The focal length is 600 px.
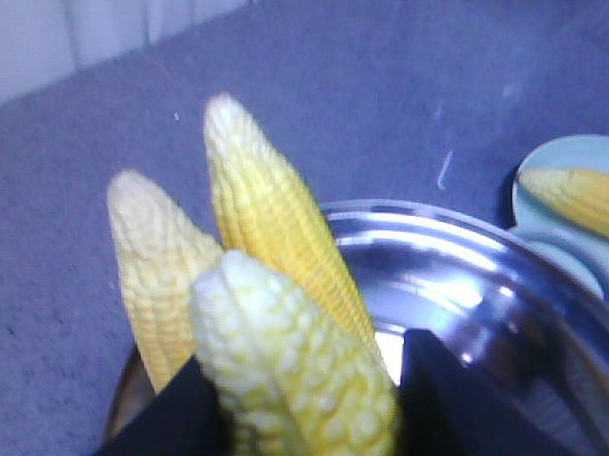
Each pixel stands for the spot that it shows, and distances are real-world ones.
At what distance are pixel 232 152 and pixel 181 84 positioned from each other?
1.303 feet

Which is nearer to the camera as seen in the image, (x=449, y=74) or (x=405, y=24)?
(x=449, y=74)

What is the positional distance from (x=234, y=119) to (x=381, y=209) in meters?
0.130

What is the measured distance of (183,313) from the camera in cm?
19.1

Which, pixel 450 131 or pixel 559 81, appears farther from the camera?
pixel 559 81

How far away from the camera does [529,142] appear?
574mm

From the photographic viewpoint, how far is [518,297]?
0.991 ft

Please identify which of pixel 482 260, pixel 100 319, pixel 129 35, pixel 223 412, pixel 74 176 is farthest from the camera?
pixel 129 35

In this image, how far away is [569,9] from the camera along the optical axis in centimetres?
74.4

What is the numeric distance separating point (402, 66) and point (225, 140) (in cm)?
47.1

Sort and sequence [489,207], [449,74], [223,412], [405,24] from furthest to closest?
[405,24] > [449,74] > [489,207] > [223,412]

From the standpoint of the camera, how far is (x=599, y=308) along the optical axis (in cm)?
29.1

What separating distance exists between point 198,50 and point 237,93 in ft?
0.240

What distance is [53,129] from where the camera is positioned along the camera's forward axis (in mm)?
508

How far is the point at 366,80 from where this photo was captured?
1.983ft

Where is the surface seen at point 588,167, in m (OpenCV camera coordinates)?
(0.246, -0.052, 0.518)

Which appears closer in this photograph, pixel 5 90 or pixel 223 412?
pixel 223 412

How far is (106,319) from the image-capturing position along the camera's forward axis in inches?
15.89

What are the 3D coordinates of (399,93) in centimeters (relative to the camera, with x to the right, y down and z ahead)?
(9.5, -13.4, 59.8)

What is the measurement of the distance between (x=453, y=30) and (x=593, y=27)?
0.613 ft

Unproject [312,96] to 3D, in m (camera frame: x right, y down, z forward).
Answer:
(0.008, -0.127, 0.579)

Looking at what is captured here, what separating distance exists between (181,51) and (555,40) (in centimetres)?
42.5

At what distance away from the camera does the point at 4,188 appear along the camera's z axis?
0.462 metres
